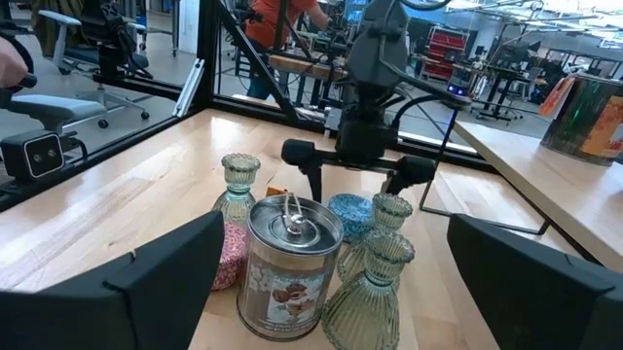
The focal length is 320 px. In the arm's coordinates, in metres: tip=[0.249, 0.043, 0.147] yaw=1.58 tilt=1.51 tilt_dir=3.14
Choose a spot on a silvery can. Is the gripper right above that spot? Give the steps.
Silvery can: at (295, 228)
Going straight down, the gripper lands: below the image
Offset right in the image ≈ -0.009 m
Offset up in the image ≈ 0.101 m
Image right, in the arm's axes = (cos(yaw), sin(yaw)) = (cos(1.58), sin(1.58)) = (-0.009, 1.000)
Image up, in the arm's axes = (-sin(yaw), cos(yaw)) = (-1.000, -0.009)
Move = offset right × image right + offset up × image up = -0.009 × (-0.009, 1.000) + 0.101 × (-1.000, -0.009) = (-0.101, -0.010) m
New position = tip + move = (0.249, 0.043) + (-0.101, -0.010) = (0.148, 0.033) m
Length of the move = √((-0.101)² + (-0.010)²) = 0.101 m
Lined up (within 0.02 m)? 0.101 ≥ 0.02, so no
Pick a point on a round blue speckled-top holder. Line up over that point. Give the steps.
Round blue speckled-top holder: at (351, 207)
Going straight down, the gripper lands: below the image
Offset right in the image ≈ 0.063 m
Offset up in the image ≈ 0.249 m
Image right, in the arm's axes = (cos(yaw), sin(yaw)) = (cos(1.58), sin(1.58)) = (-0.009, 1.000)
Image up, in the arm's axes = (-sin(yaw), cos(yaw)) = (-1.000, -0.009)
Move = offset right × image right + offset up × image up = 0.063 × (-0.009, 1.000) + 0.249 × (-1.000, -0.009) = (-0.250, 0.061) m
New position = tip + move = (0.249, 0.043) + (-0.250, 0.061) = (-0.001, 0.104) m
Length of the move = √((-0.250)² + 0.061²) = 0.257 m
Lined up before moving (within 0.02 m)? 0.257 ≥ 0.02, so no
